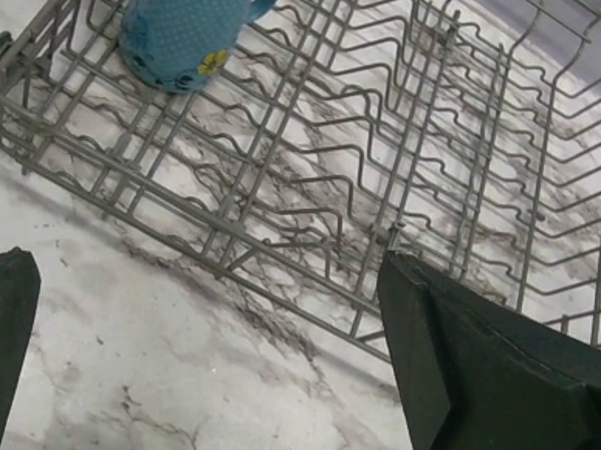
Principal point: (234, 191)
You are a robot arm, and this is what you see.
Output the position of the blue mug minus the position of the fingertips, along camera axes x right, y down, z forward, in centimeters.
(-2.1, -13.2, 22.1)
